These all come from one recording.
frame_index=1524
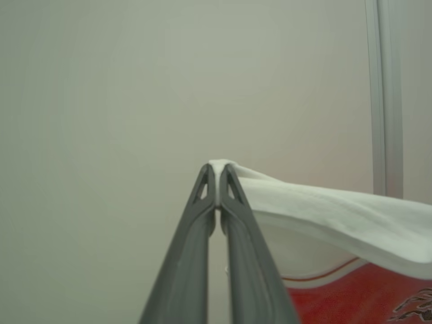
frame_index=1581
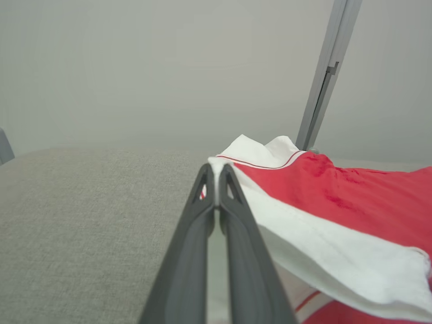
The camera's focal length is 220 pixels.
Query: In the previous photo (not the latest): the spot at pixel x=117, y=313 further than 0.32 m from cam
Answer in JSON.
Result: {"value": true}
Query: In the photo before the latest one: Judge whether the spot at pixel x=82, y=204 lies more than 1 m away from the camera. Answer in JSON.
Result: {"value": false}
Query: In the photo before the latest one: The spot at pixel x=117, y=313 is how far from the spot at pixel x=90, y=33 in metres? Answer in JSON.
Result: {"value_m": 0.649}
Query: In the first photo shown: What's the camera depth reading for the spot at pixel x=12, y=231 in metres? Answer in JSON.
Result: {"value_m": 0.518}
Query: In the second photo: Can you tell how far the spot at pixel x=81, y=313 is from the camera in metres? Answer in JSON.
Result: {"value_m": 0.168}
